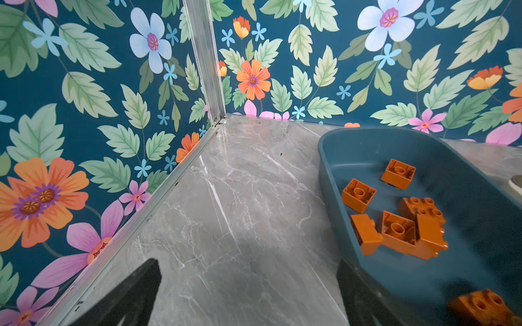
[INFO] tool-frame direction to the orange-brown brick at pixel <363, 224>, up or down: down
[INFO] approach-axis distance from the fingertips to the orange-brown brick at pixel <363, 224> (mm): 90
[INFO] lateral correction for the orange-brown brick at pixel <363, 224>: right
